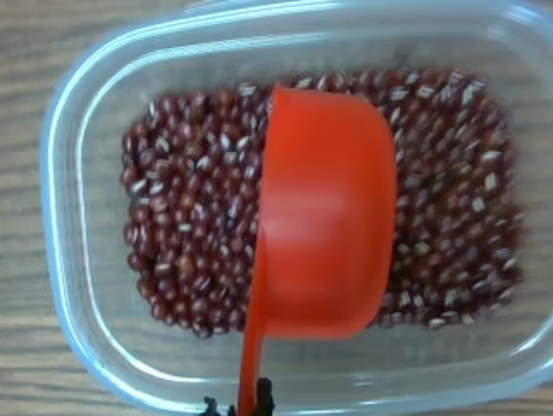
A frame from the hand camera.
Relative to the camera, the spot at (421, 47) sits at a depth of 22.4 cm.
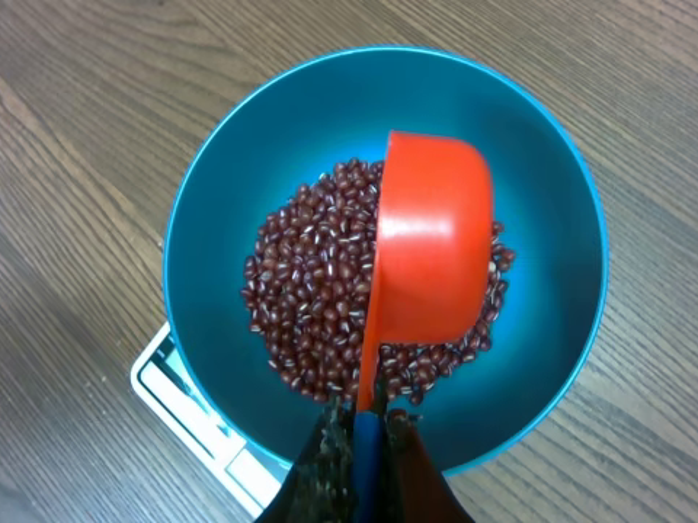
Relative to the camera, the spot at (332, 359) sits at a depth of 21.4 cm.
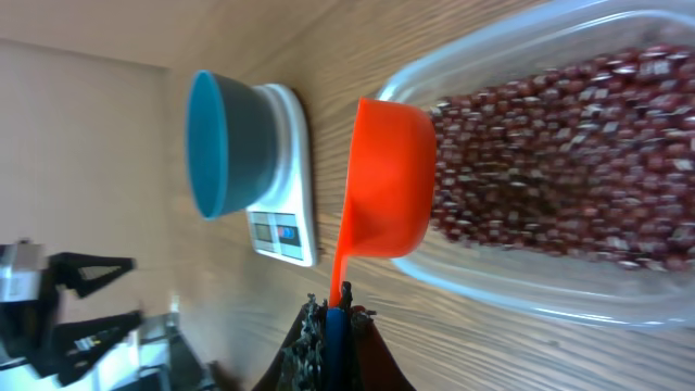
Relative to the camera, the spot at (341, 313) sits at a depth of 8.3 cm.
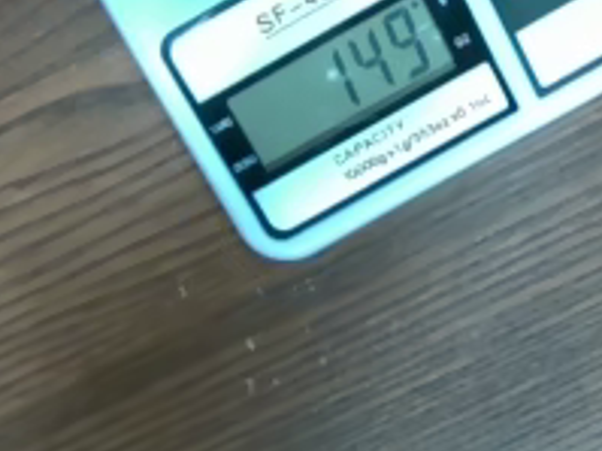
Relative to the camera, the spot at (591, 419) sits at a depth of 26.1 cm.
